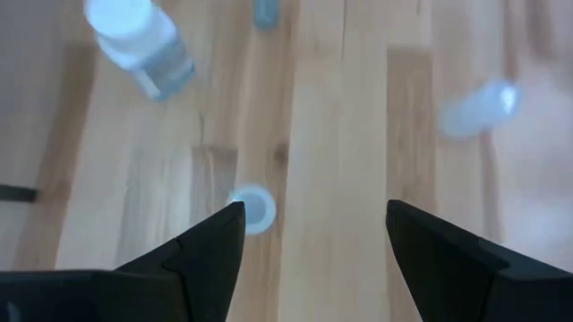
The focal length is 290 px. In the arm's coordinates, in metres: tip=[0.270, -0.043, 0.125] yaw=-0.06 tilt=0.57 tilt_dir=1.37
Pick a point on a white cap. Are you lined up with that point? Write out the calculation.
White cap: at (252, 193)
Going straight down, the gripper lands at: (287, 222)
Error right in the picture: about -0.031 m
Error up in the picture: about 0.024 m
Picture right, in the arm's axes = (cos(yaw), sin(yaw)) = (cos(-0.06), sin(-0.06)) = (0.998, -0.060)
Picture up, in the arm's axes = (-sin(yaw), cos(yaw)) = (0.060, 0.998)
Move = error right * picture right + error up * picture up = -0.031 * (0.998, -0.060) + 0.024 * (0.060, 0.998) = (-0.029, 0.026) m
New position = tip + move = (0.270, -0.043) + (-0.029, 0.026) = (0.241, -0.017) m
Length of the move = sqrt((-0.029)^2 + 0.026^2) = 0.039 m
Lined up (within 0.02 m)? 0.039 >= 0.02, so no
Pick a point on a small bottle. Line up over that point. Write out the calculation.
Small bottle: at (480, 112)
Going straight down, the gripper lands at: (287, 222)
Error right in the picture: about 0.143 m
Error up in the picture: about 0.081 m
Picture right, in the arm's axes = (cos(yaw), sin(yaw)) = (cos(-0.06), sin(-0.06)) = (0.998, -0.060)
Picture up, in the arm's axes = (-sin(yaw), cos(yaw)) = (0.060, 0.998)
Move = error right * picture right + error up * picture up = 0.143 * (0.998, -0.060) + 0.081 * (0.060, 0.998) = (0.148, 0.072) m
New position = tip + move = (0.270, -0.043) + (0.148, 0.072) = (0.418, 0.029) m
Length of the move = sqrt(0.148^2 + 0.072^2) = 0.165 m
Lined up before moving (within 0.02 m)? 0.165 >= 0.02, so no
